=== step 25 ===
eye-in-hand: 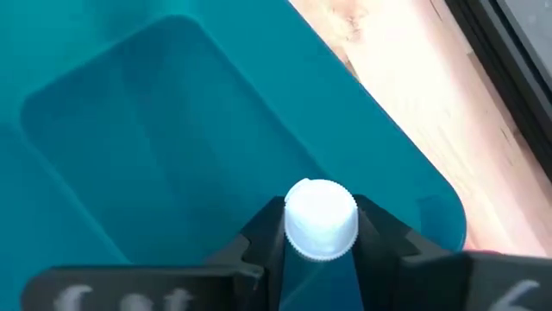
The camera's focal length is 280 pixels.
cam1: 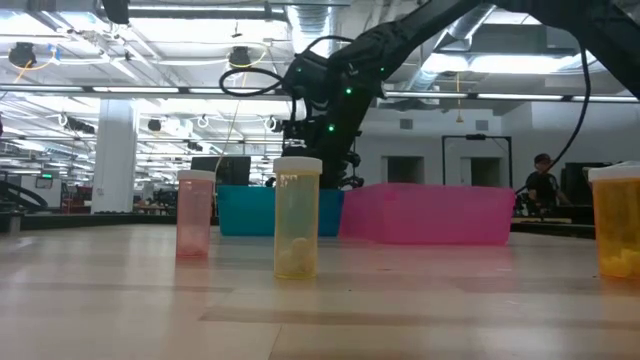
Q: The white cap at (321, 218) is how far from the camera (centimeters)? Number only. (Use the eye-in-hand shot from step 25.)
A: 9.1
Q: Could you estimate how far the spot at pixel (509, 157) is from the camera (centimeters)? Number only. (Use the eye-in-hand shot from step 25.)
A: 20.1
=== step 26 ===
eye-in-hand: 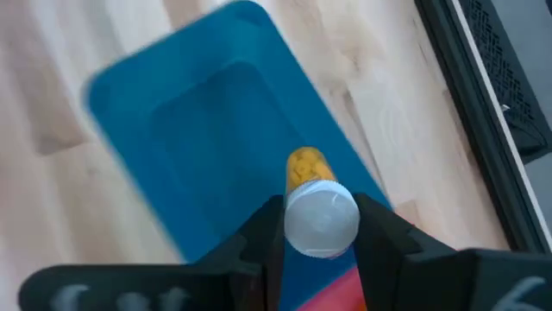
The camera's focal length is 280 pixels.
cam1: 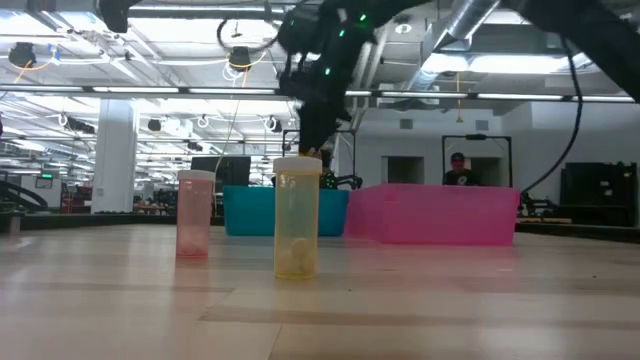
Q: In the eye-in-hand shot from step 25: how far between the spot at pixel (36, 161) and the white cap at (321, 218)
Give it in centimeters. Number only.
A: 13.7
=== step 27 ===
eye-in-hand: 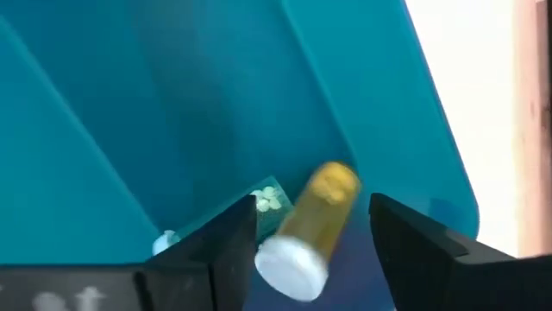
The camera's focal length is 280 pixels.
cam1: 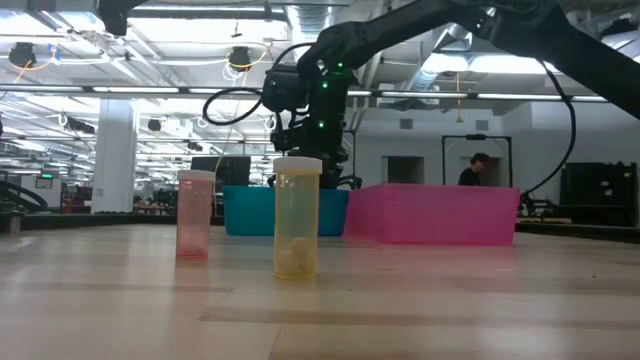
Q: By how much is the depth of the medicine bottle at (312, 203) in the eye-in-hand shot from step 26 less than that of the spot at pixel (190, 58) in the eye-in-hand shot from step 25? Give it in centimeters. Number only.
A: 6.7
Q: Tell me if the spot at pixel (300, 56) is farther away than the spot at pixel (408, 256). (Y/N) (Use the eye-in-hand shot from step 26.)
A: Y
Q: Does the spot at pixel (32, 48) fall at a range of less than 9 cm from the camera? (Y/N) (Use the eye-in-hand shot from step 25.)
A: N
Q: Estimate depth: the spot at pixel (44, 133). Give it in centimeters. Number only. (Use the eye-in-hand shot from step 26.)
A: 22.0
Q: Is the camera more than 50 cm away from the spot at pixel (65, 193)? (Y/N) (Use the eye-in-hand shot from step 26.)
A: N
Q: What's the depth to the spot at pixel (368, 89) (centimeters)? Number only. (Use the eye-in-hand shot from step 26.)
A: 26.8
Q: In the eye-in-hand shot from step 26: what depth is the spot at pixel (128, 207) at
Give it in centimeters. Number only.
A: 22.5
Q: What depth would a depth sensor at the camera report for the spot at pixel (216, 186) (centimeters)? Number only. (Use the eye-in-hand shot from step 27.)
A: 14.0
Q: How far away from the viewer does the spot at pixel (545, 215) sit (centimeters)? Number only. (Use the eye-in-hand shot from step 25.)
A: 19.8
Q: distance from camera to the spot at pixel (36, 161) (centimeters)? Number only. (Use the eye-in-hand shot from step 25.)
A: 13.2
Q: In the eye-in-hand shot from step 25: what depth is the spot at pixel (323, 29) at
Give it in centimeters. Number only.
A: 18.3
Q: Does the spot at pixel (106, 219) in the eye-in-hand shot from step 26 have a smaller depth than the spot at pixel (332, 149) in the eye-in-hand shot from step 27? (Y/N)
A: N
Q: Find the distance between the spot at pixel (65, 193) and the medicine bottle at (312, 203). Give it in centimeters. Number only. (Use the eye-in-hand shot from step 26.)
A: 22.2
